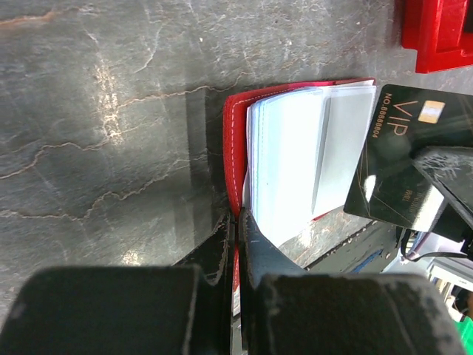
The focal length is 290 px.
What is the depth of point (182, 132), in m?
0.131
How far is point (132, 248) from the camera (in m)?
0.133
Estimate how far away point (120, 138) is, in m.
0.113
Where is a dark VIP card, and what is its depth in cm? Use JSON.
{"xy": [414, 118], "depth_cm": 15.0}
